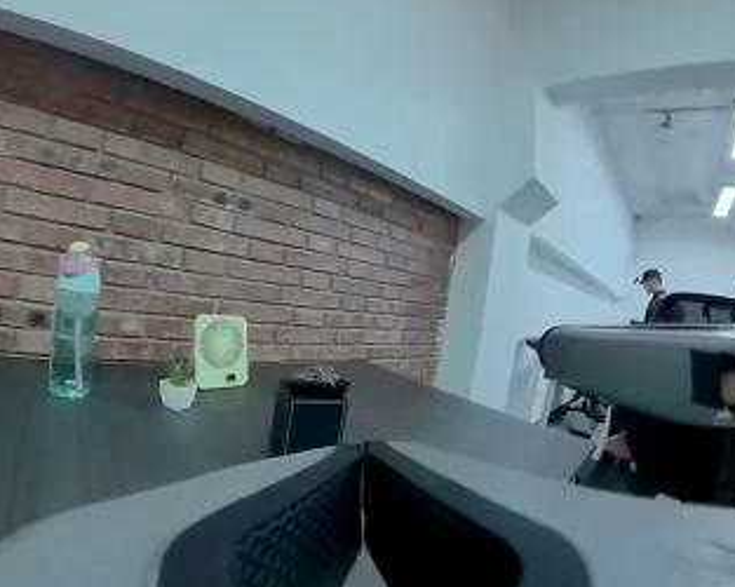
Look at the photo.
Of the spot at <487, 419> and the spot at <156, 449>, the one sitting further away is the spot at <487, 419>.
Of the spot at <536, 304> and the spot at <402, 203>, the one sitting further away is the spot at <536, 304>.
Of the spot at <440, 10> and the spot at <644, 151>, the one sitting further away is the spot at <644, 151>.
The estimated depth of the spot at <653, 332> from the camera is 0.110m.
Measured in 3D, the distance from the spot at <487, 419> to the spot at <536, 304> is 1.897m.
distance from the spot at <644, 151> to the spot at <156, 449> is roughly 4.948m
